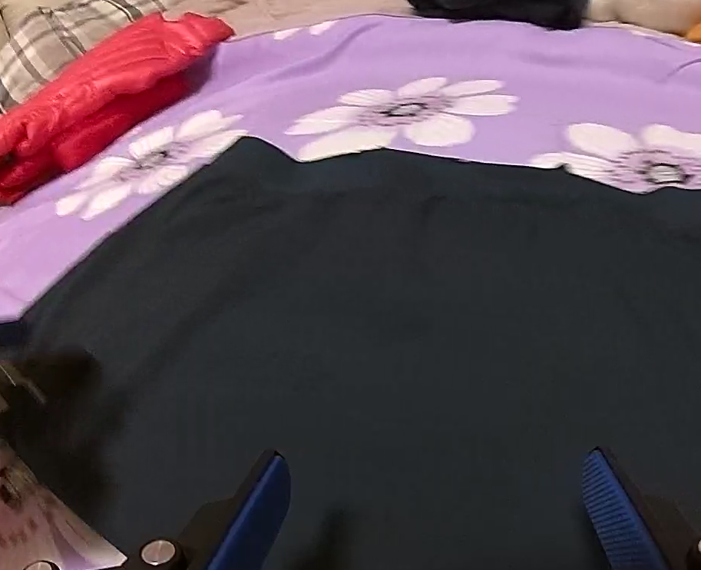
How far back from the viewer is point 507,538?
0.14 m

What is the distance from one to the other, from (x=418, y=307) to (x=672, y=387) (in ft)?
0.40

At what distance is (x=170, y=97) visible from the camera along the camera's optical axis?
30.94 inches

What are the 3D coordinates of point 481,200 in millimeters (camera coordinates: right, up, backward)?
(81, 54, -289)

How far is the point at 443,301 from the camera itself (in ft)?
0.73

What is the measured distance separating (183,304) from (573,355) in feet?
0.70

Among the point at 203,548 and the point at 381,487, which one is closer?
the point at 203,548

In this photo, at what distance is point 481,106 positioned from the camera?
49.6 cm

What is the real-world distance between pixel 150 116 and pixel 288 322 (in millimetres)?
704

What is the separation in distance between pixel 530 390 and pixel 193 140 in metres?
0.56

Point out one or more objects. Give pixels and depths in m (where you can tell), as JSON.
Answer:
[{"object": "grey checked pillow", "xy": [24, 55]}, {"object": "red padded jacket", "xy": [86, 101], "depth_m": 0.651}]

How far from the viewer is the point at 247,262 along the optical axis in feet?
0.95

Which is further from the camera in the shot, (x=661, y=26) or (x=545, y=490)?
(x=661, y=26)

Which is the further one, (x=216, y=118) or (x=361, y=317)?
(x=216, y=118)

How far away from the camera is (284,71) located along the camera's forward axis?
711 mm

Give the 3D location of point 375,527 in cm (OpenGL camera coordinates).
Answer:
(0.6, -8.6, -15.3)

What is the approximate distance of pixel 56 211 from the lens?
54.4 centimetres

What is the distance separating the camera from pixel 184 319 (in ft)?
0.86
